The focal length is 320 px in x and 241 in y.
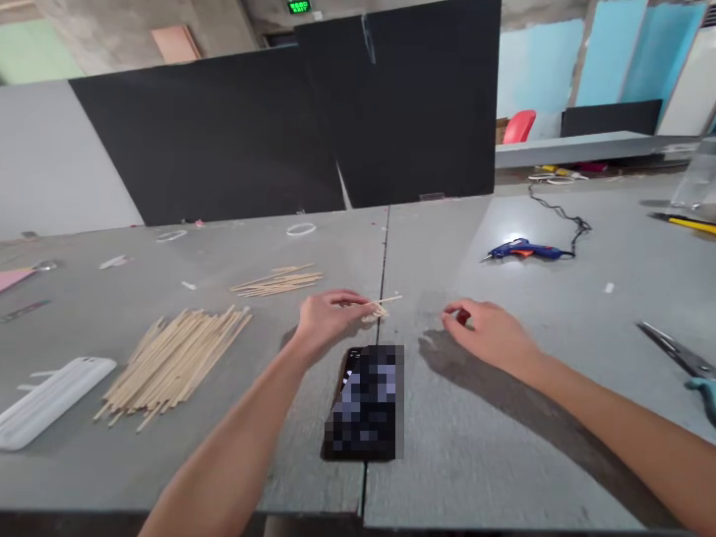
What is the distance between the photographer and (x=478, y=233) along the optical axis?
0.744 m

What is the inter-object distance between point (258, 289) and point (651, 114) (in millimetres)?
5150

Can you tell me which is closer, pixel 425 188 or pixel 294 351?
pixel 294 351

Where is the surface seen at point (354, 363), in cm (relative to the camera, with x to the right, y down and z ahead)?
(-0.3, 17.6, 46.9)

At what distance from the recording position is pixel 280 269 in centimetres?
76.3

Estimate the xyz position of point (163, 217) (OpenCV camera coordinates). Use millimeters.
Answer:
(-683, -245, 1189)

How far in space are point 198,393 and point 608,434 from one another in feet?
1.627

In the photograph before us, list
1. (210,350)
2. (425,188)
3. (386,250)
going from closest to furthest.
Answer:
(210,350) < (386,250) < (425,188)

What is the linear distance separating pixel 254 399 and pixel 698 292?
667 mm

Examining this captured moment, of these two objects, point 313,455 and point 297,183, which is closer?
point 313,455

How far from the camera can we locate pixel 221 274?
79.5cm

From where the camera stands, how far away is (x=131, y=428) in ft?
1.506

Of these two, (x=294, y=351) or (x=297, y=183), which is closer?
(x=294, y=351)

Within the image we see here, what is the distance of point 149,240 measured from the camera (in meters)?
1.089

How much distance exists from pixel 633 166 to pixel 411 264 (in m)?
0.974

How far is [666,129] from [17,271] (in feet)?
17.988

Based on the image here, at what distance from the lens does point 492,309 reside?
39.3cm

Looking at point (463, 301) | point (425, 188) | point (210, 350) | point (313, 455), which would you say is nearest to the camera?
point (313, 455)

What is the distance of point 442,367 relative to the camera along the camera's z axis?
0.436 m

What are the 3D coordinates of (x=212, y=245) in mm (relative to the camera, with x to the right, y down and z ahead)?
(-412, -90, 956)

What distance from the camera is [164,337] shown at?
0.592m

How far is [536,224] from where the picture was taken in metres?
0.736

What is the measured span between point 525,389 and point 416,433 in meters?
0.144
